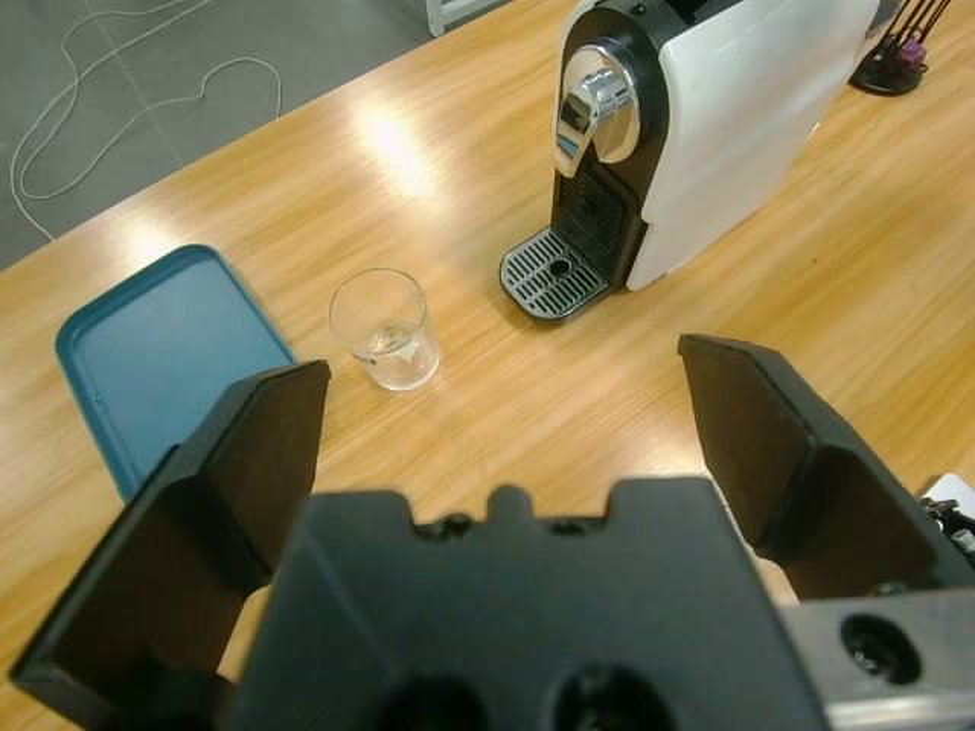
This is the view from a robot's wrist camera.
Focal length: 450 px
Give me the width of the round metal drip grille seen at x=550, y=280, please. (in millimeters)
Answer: Around 81 mm across.
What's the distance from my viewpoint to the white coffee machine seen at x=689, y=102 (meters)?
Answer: Close to 0.242 m.
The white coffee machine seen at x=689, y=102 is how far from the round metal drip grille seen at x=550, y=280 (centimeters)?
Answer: Around 17.7 cm.
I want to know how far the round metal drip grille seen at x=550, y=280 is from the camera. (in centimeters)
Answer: Depth: 40.1 cm.
